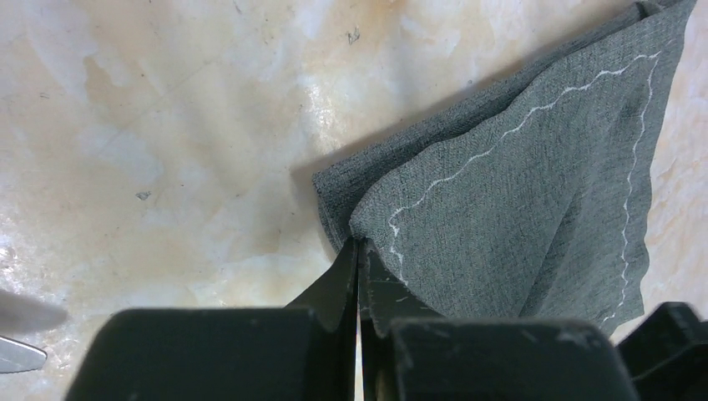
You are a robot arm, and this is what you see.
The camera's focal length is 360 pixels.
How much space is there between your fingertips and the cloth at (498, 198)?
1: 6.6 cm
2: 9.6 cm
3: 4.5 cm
2
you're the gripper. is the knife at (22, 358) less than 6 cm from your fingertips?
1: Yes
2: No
2
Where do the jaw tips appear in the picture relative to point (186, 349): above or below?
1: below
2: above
2
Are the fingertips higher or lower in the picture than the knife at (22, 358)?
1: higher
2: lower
1
